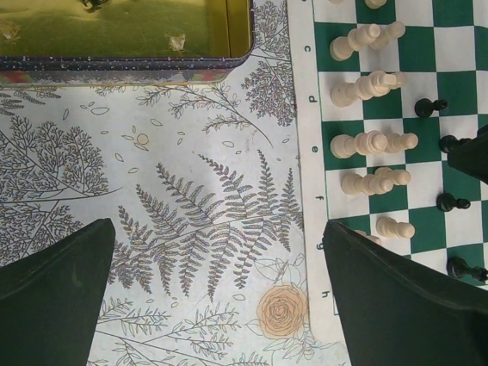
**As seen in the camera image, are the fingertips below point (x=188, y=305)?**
no

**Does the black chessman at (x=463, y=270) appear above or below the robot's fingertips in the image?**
below

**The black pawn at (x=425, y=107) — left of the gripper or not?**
no

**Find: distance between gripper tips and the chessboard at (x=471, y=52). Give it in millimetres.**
295 mm

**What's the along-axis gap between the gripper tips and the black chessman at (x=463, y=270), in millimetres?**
58 mm

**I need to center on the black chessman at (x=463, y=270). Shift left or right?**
right

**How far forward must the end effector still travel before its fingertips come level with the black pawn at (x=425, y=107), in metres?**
0.152 m

